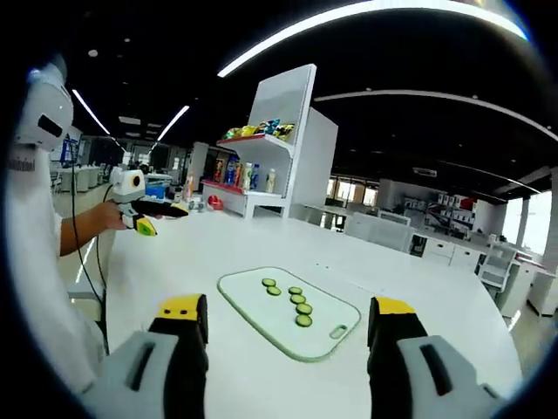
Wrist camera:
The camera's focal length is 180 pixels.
**How far away from the viewer does the spot at (x=375, y=275) sit? (in cm)**
55.4 cm.

**How far away from the viewer does the spot at (x=305, y=253) sit? (in cm)**
68.4 cm.

**How far away from the viewer does the spot at (x=368, y=269) sit? (in cm)**
60.6 cm.

**How far away from the viewer does the spot at (x=282, y=147) sit? (in cm)**
121.8 cm.

